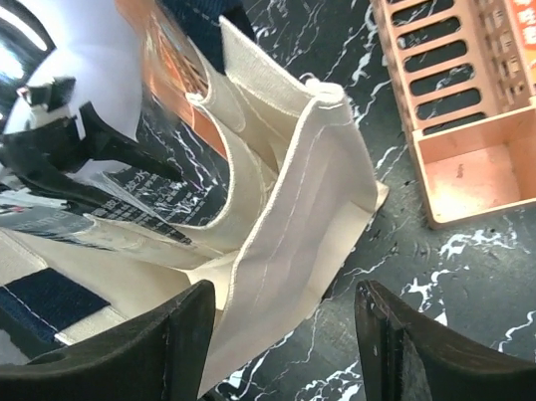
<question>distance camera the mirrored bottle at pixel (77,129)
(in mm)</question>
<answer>82 mm.</answer>
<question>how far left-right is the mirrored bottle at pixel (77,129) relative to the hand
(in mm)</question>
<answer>Left: 41 mm.</answer>
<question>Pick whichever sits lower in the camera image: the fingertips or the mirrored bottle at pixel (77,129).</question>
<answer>The fingertips.</answer>
